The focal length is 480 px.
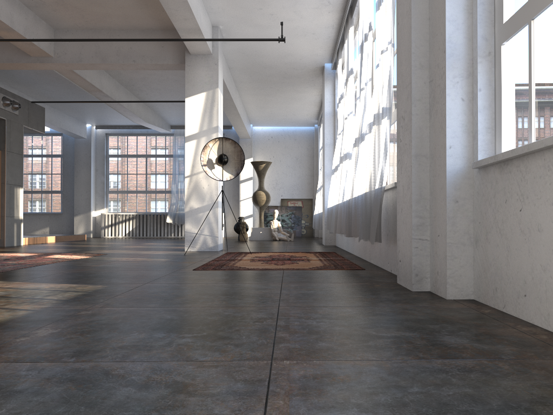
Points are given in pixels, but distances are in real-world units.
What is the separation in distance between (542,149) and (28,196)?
18.5 meters

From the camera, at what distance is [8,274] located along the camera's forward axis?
457cm

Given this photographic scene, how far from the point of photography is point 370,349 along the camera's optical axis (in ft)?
6.03

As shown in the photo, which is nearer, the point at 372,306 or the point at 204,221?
the point at 372,306

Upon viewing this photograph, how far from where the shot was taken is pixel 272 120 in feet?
52.9

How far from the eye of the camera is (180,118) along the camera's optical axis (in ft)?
52.0

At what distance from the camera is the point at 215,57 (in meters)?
8.44

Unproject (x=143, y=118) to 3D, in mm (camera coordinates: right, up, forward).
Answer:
(-4438, 2880, 13869)

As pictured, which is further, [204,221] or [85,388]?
[204,221]

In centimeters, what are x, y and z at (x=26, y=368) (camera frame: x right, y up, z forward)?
(-91, -51, 160)

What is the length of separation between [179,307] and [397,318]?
124 cm

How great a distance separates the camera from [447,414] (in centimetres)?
121

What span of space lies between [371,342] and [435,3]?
8.17 feet

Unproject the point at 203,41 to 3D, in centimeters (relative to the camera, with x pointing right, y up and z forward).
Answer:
(-153, 289, 785)

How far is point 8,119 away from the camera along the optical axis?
33.7ft

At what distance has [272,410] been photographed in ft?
4.08

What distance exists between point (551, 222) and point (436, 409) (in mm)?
1279

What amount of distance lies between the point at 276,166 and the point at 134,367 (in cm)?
1592

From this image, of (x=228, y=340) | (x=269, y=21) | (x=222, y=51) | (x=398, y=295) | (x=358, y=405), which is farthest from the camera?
(x=222, y=51)

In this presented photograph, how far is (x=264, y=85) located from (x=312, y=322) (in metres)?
10.5

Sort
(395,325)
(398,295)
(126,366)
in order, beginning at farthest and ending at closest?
(398,295) > (395,325) > (126,366)

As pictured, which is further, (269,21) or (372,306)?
(269,21)

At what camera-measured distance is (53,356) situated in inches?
68.7
